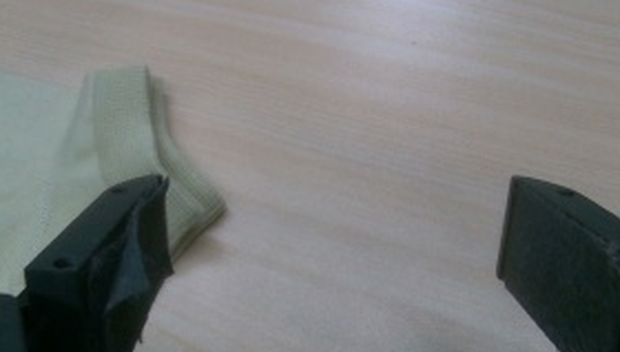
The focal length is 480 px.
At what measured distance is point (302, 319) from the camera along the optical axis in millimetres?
132

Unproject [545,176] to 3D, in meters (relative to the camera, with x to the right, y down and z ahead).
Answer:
(0.075, 0.000, 0.156)

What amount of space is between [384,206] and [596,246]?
80 mm

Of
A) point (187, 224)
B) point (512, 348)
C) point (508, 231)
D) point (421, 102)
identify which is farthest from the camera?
point (421, 102)

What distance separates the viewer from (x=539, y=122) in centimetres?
16.8

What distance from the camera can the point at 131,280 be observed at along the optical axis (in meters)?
0.077

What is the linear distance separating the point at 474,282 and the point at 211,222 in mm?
80

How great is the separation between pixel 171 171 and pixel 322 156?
0.051 metres

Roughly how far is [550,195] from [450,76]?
0.104 m

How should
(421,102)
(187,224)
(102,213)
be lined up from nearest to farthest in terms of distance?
(102,213) < (187,224) < (421,102)

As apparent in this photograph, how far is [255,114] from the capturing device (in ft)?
0.578

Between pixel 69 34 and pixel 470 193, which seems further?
pixel 69 34

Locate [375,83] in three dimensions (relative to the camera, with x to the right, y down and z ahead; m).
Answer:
(0.024, -0.035, 0.182)

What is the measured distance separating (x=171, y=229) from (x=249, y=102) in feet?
0.191

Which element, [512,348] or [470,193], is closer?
[512,348]

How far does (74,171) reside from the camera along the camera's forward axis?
163 millimetres

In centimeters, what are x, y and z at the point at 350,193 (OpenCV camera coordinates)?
(1.3, 0.6, 15.5)

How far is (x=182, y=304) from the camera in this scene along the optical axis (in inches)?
5.34

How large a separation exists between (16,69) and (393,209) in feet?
0.542

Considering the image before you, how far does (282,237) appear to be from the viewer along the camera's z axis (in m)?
0.147

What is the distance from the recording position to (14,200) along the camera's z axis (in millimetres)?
157

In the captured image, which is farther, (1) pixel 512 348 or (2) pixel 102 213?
(1) pixel 512 348

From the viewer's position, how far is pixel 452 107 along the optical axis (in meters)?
0.174
